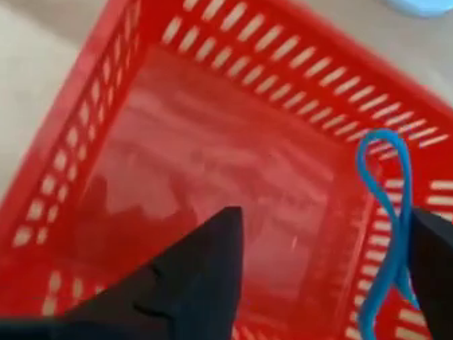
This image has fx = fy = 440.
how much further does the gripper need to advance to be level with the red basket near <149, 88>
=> 6.9 centimetres
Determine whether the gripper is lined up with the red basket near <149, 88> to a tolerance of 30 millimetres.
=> nope
